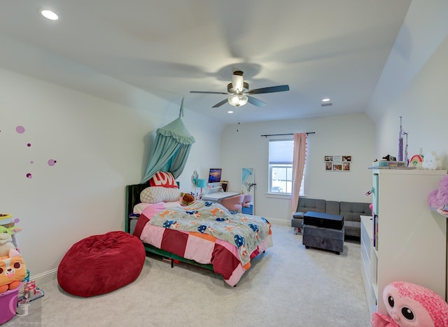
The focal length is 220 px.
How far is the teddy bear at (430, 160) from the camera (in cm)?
168.6
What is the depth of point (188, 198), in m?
4.148
